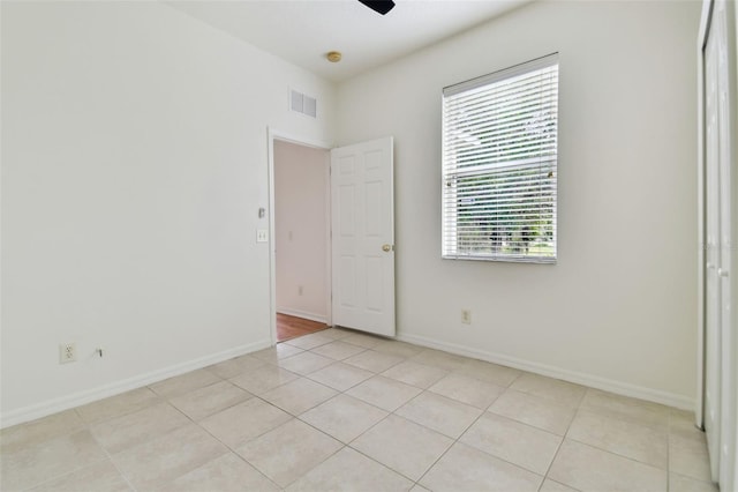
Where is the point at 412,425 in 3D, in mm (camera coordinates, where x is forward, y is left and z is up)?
(2051, -249, -1033)

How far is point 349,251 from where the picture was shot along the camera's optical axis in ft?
13.0

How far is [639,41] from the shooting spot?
90.3 inches

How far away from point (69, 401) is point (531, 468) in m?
2.77

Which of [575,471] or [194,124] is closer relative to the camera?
[575,471]

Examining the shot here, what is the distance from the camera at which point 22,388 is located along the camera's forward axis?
2135 mm

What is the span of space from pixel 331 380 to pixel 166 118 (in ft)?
7.81

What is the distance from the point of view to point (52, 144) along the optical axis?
2.23m

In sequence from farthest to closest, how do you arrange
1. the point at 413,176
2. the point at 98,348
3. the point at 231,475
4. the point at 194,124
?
the point at 413,176 > the point at 194,124 > the point at 98,348 > the point at 231,475

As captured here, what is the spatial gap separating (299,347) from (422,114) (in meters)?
2.55

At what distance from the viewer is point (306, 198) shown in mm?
4664

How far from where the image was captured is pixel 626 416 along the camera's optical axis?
213cm

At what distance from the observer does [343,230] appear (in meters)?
4.00

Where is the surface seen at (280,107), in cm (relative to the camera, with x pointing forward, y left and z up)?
(358, 89, 139)

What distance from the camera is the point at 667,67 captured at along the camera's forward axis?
7.26 feet

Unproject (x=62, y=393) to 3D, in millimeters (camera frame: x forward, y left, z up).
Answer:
(2281, 1963, -943)

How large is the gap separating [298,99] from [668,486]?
3.96 meters

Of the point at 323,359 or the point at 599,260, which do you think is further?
the point at 323,359

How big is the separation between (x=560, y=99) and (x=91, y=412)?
12.5 feet

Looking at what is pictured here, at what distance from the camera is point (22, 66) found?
2119mm

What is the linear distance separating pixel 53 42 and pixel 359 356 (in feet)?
10.2

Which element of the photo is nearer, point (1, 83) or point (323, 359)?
point (1, 83)

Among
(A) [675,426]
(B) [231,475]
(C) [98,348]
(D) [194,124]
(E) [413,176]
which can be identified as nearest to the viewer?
(B) [231,475]
